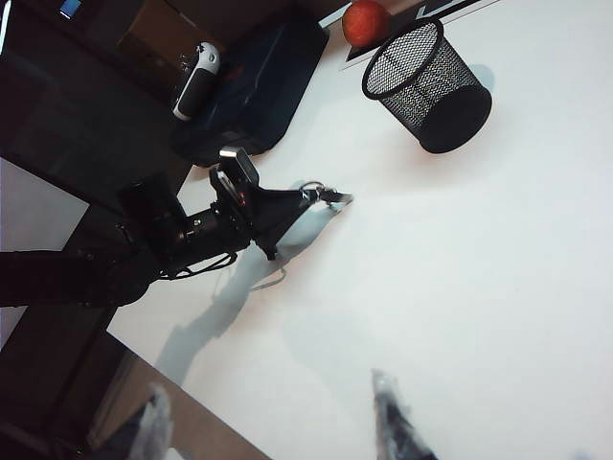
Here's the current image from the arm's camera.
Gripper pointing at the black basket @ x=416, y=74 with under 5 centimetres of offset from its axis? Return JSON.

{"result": false}

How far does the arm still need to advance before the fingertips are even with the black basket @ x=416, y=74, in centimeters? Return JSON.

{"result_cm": 33.6}

